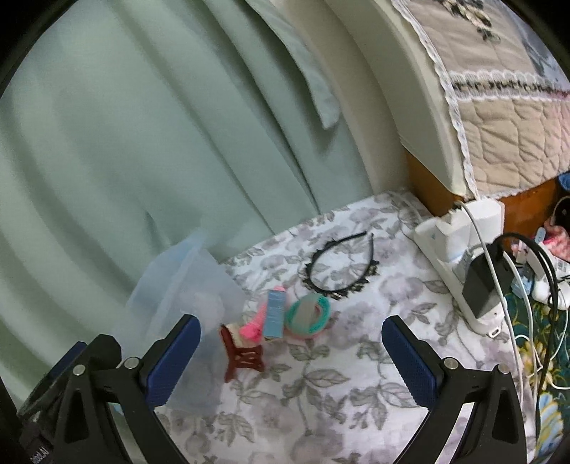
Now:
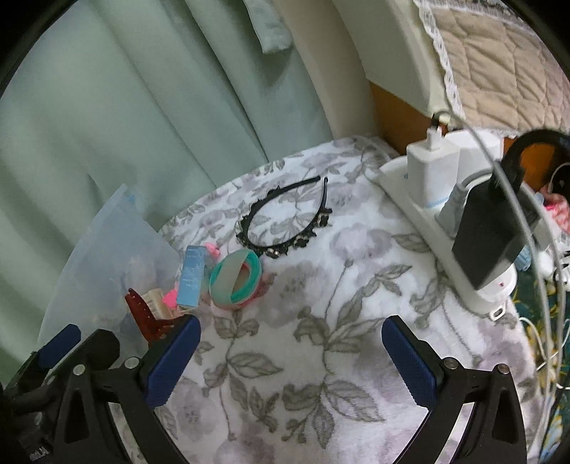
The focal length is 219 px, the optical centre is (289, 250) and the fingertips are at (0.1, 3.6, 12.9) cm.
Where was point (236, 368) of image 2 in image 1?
[312, 381]
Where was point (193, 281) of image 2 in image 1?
[277, 318]
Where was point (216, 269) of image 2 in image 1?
[291, 308]
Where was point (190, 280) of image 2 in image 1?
[275, 317]
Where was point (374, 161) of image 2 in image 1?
[409, 217]
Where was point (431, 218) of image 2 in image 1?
[449, 270]
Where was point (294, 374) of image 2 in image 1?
[358, 381]
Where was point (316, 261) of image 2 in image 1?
[370, 302]
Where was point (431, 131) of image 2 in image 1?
[451, 212]
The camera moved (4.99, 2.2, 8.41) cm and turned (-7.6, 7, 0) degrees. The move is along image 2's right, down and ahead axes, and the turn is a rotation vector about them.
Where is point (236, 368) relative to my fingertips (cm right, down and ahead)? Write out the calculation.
In image 1: (312, 381)
Lens distortion: too large to triangulate
Depth: about 18.7 cm
Right of the camera: about -5.1 cm
Down from the camera: about 11.5 cm
From the fingertips = (right, down, depth) - fingertips = (-5.1, 11.5, 18.7) - (0.1, 3.6, 12.9) = (-5.2, 7.9, 5.8) cm
Between the fingers? no
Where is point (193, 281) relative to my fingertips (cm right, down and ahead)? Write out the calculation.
In image 1: (277, 318)
Lens distortion: too large to triangulate
Depth: about 22.1 cm
Right of the camera: about -10.4 cm
Down from the camera: about 3.3 cm
From the fingertips = (right, down, depth) - fingertips = (-10.4, 3.3, 22.1) - (0.1, 3.6, 12.9) = (-10.5, -0.3, 9.2) cm
Between the fingers? no
